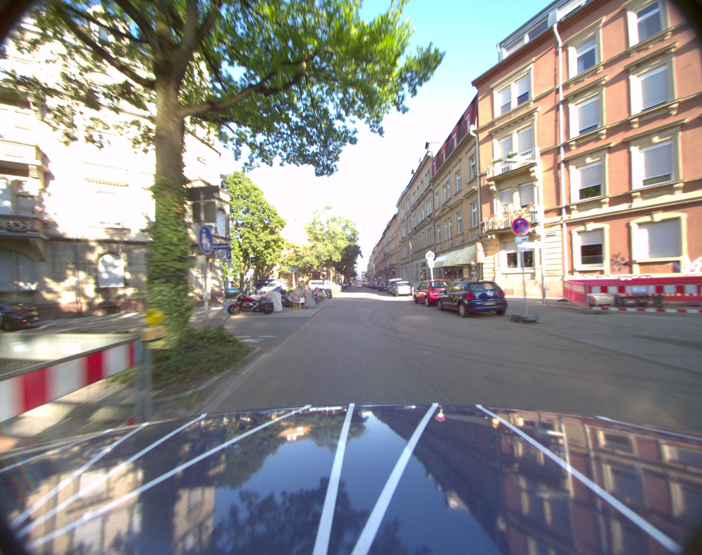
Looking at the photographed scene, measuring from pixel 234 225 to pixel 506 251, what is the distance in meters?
30.7

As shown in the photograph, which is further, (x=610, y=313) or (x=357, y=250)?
(x=357, y=250)

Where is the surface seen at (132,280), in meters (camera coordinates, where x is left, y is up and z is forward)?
(13.77, 0.00, 15.40)

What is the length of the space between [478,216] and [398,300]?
29.5ft

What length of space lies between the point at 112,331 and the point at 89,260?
316 inches

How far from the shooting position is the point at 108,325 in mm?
11821

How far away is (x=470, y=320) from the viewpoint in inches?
383

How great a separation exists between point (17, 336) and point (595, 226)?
27723 mm

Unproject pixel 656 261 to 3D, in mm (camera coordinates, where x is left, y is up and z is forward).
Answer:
(-13959, 857, 11305)

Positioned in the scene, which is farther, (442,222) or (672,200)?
(442,222)

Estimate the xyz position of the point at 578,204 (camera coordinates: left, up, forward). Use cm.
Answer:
(-1231, 414, 1344)

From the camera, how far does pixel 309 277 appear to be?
59.3 meters

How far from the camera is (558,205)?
13948mm

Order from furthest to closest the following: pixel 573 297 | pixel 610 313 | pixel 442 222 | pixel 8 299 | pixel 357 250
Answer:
1. pixel 357 250
2. pixel 442 222
3. pixel 8 299
4. pixel 573 297
5. pixel 610 313

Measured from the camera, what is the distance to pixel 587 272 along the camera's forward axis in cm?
1307

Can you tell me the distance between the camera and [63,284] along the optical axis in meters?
13.7

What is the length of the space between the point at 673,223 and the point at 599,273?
10.3 ft

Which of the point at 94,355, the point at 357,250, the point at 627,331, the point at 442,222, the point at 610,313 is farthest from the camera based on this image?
the point at 357,250

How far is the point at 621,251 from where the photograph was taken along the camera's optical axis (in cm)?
1209

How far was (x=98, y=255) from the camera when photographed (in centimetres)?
1461

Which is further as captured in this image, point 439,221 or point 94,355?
point 439,221

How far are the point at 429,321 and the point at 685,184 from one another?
1236 cm

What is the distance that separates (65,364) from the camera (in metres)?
2.55
